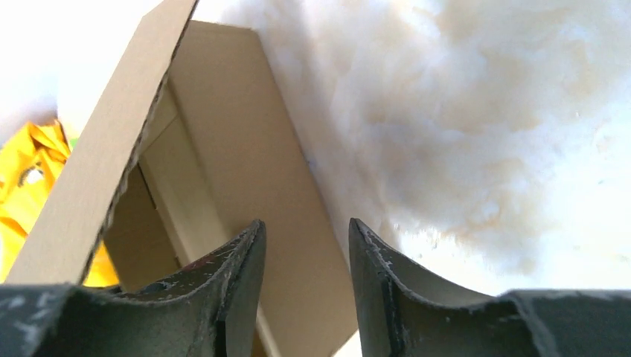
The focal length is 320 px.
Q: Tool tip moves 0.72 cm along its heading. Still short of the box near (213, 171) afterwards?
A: Yes.
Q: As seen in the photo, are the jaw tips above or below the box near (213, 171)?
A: The jaw tips appear below the box near (213, 171) in the photo.
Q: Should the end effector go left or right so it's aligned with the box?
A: I'd say left.
